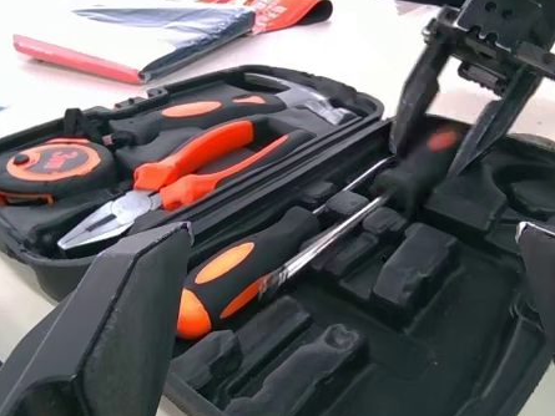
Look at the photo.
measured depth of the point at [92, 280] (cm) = 7.5
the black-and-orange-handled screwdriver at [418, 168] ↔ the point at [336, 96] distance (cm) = 12.2
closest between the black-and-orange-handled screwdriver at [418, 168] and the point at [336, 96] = black-and-orange-handled screwdriver at [418, 168]
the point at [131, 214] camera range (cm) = 23.1
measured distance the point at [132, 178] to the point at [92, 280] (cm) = 20.5
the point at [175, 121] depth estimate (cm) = 30.9
